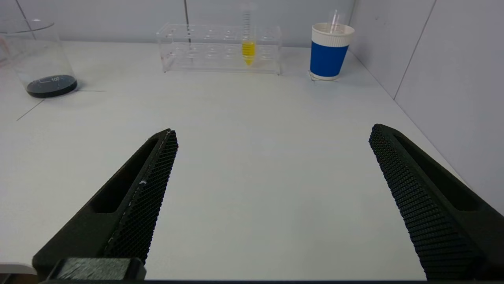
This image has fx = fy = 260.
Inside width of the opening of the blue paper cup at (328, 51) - 2.6 inches
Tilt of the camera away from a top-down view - 52 deg
